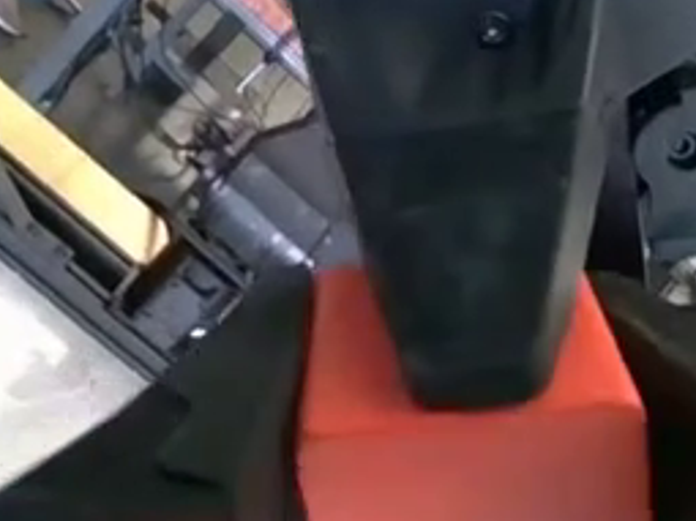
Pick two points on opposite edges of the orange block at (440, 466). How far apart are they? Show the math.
Actual size ≈ 3.1 cm
Edge pixels: (298, 466), (645, 466)
Size in pixels = 645 − 298 = 347 px
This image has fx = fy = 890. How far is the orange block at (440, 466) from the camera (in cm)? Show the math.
Depth = focal length × actual size ÷ size in pixels = 890 × 3.1 ÷ 347 = 8.0 cm
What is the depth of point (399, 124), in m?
0.103
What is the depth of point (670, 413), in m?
0.080
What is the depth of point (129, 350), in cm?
53.9
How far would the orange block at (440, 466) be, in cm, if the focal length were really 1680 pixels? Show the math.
Depth = focal length × actual size ÷ size in pixels = 1680 × 3.1 ÷ 347 = 15.0 cm
